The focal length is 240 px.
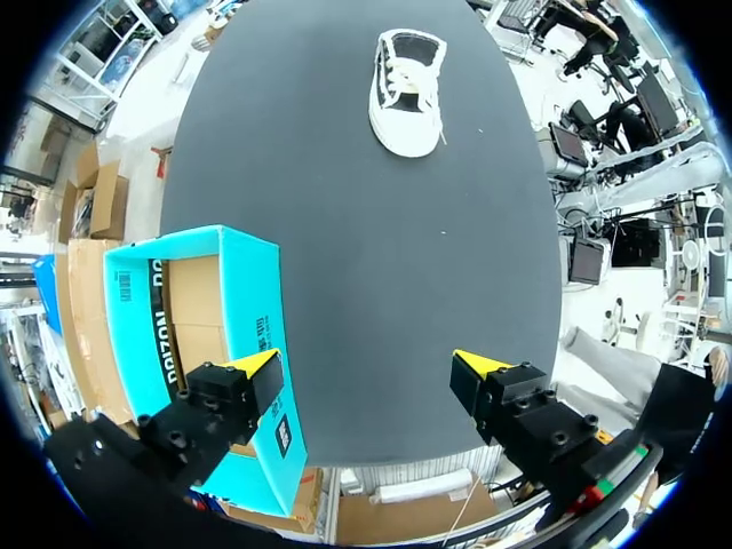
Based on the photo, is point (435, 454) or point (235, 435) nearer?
point (235, 435)

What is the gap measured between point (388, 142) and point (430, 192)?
9.1cm

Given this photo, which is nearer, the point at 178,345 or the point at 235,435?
the point at 235,435

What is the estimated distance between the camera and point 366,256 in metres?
0.315

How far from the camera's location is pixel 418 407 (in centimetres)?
31.8

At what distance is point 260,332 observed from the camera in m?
0.230

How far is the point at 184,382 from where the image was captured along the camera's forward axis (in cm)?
29.2

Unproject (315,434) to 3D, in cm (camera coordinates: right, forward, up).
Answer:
(-8.5, 31.4, -26.4)

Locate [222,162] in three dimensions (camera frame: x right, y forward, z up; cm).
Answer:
(-23.3, 30.8, 16.9)

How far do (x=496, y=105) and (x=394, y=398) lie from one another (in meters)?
0.526

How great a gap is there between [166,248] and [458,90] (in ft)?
1.627

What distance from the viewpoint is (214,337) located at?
0.302 meters

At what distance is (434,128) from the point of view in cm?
26.9

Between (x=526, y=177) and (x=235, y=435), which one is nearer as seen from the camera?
(x=235, y=435)

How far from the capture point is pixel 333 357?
0.314m

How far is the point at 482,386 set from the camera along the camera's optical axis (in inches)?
2.90

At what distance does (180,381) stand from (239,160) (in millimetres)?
373

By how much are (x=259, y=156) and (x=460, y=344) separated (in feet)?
1.339

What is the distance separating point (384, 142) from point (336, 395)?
36.4 centimetres

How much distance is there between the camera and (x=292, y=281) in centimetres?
31.2

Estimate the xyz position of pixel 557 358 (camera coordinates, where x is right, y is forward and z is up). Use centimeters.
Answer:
(119.3, 109.9, -56.5)
